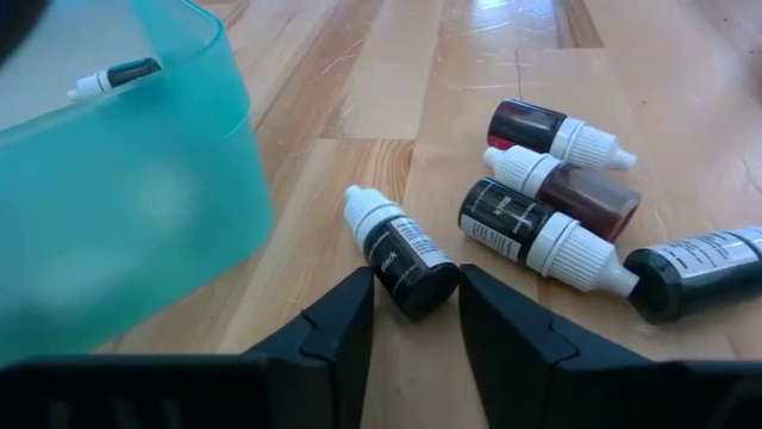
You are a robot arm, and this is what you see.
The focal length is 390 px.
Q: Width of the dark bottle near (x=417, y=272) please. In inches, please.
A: 0.7 in
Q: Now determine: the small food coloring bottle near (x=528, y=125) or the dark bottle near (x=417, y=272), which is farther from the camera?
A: the small food coloring bottle
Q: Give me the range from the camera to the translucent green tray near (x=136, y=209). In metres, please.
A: 0.097 m
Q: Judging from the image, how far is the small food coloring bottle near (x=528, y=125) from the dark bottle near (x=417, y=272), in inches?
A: 2.9 in
